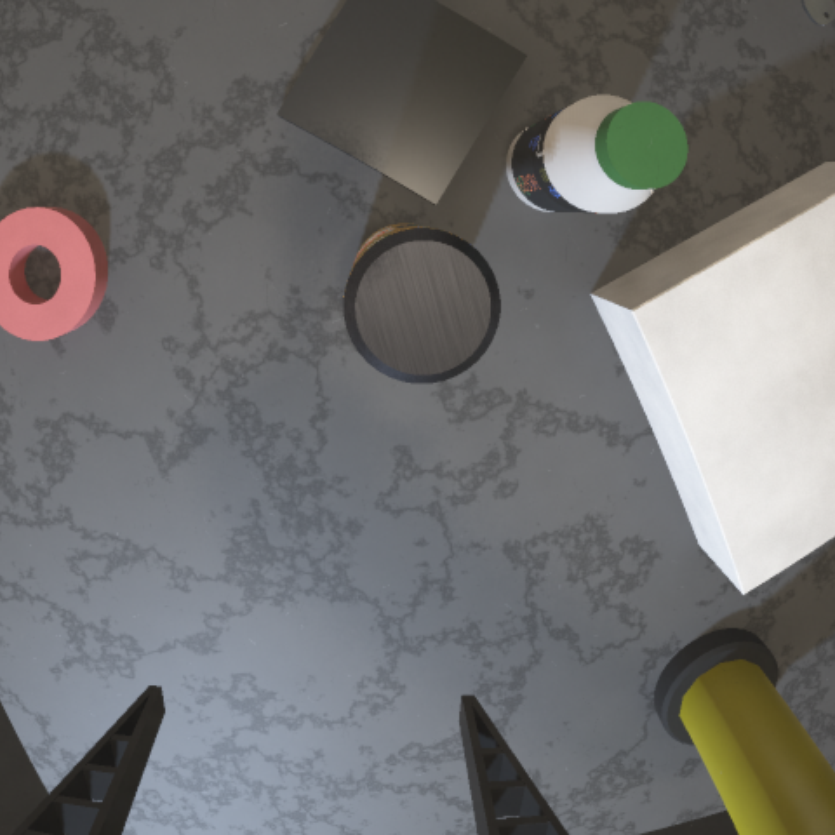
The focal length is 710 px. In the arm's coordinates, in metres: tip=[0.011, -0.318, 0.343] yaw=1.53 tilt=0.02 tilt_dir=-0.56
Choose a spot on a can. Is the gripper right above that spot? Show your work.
Can: pixel (420, 303)
Where the gripper would land: (347, 398)
Gap right in the picture ≈ 0.027 m
Gap up in the picture ≈ 0.068 m
Picture right, in the arm's axes = (cos(yaw), sin(yaw)) = (cos(1.53), sin(1.53)) = (0.041, 0.999)
Picture up, in the arm's axes = (-sin(yaw), cos(yaw)) = (-0.999, 0.041)
Move = gap right × picture right + gap up × picture up = 0.027 × (0.041, 0.999) + 0.068 × (-0.999, 0.041) = (-0.067, 0.030) m
Target = tip + move = (0.011, -0.318) + (-0.067, 0.030) = (-0.056, -0.288) m
Distance to move = √((-0.067)² + 0.030²) = 0.073 m
Lined up (within 0.02 m)? 0.073 ≥ 0.02, so no
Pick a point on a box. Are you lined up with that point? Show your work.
Box: pixel (790, 364)
Where the gripper would land: (347, 398)
Gap right in the picture ≈ 0.217 m
Gap up in the picture ≈ 0.039 m
Picture right, in the arm's axes = (cos(yaw), sin(yaw)) = (cos(1.53), sin(1.53)) = (0.041, 0.999)
Picture up, in the arm's axes = (-sin(yaw), cos(yaw)) = (-0.999, 0.041)
Move = gap right × picture right + gap up × picture up = 0.217 × (0.041, 0.999) + 0.039 × (-0.999, 0.041) = (-0.030, 0.218) m
Target = tip + move = (0.011, -0.318) + (-0.030, 0.218) = (-0.019, -0.100) m
Distance to move = √((-0.030)² + 0.218²) = 0.220 m
Lined up (within 0.02 m)? 0.220 ≥ 0.02, so no
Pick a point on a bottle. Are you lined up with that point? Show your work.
Bottle: pixel (597, 155)
Where the gripper would land: (347, 398)
Gap right in the picture ≈ 0.088 m
Gap up in the picture ≈ 0.121 m
Picture right, in the arm's axes = (cos(yaw), sin(yaw)) = (cos(1.53), sin(1.53)) = (0.041, 0.999)
Picture up, in the arm's axes = (-sin(yaw), cos(yaw)) = (-0.999, 0.041)
Move = gap right × picture right + gap up × picture up = 0.088 × (0.041, 0.999) + 0.121 × (-0.999, 0.041) = (-0.117, 0.093) m
Target = tip + move = (0.011, -0.318) + (-0.117, 0.093) = (-0.106, -0.225) m
Distance to move = √((-0.117)² + 0.093²) = 0.149 m
Lined up (within 0.02 m)? 0.149 ≥ 0.02, so no
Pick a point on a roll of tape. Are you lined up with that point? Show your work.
Roll of tape: pixel (11, 279)
Where the gripper would land: (347, 398)
Gap right in the picture ≈ -0.181 m
Gap up in the picture ≈ 0.069 m
Picture right, in the arm's axes = (cos(yaw), sin(yaw)) = (cos(1.53), sin(1.53)) = (0.041, 0.999)
Picture up, in the arm's axes = (-sin(yaw), cos(yaw)) = (-0.999, 0.041)
Move = gap right × picture right + gap up × picture up = -0.181 × (0.041, 0.999) + 0.069 × (-0.999, 0.041) = (-0.076, -0.178) m
Target = tip + move = (0.011, -0.318) + (-0.076, -0.178) = (-0.065, -0.496) m
Distance to move = √((-0.076)² + (-0.178)²) = 0.194 m
Lined up (within 0.02 m)? 0.194 ≥ 0.02, so no
